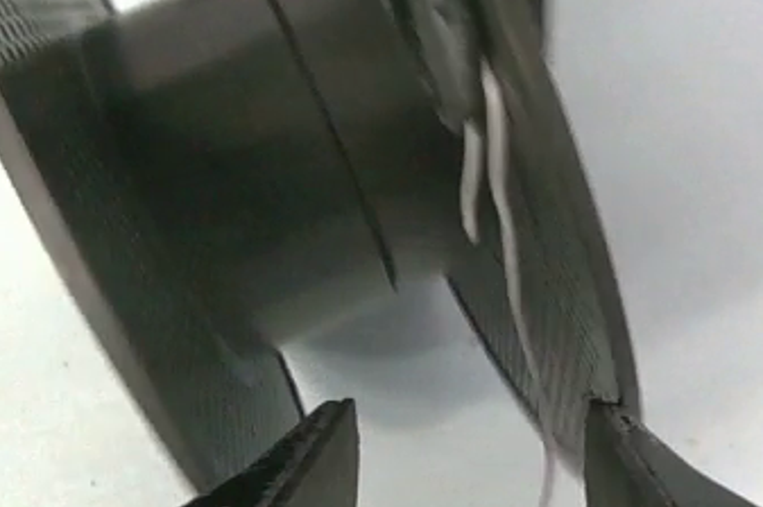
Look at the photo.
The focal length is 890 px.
required lateral move for the black round spool near 232,161: left
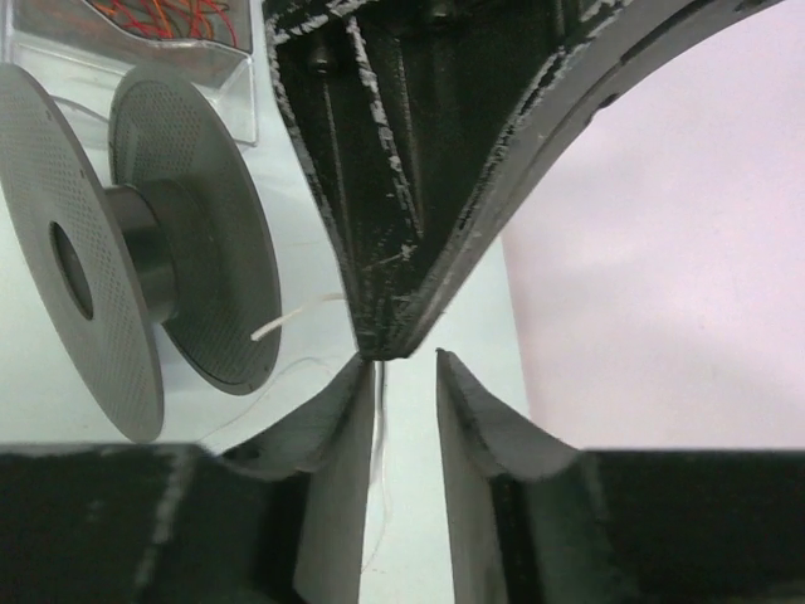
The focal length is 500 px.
required lateral move for the smooth grey hub near 169,246: left
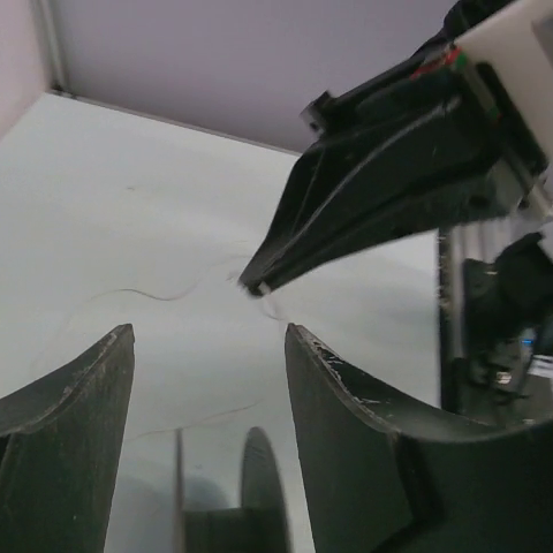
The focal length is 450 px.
required lateral move for the black round spool near 252,527: right
